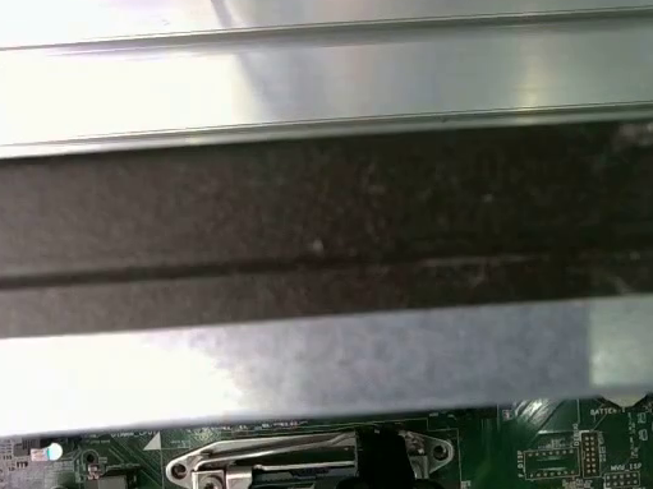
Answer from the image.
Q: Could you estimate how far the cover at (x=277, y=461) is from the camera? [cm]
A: 17.6
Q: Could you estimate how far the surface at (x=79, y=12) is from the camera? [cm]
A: 21.8
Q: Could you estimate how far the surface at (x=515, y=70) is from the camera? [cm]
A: 21.1
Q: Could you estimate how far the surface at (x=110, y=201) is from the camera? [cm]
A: 3.9
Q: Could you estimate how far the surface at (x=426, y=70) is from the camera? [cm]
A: 21.2
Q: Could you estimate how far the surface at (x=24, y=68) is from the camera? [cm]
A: 21.9
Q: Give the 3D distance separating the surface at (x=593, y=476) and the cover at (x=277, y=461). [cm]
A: 11.6
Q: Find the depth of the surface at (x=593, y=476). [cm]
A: 17.5
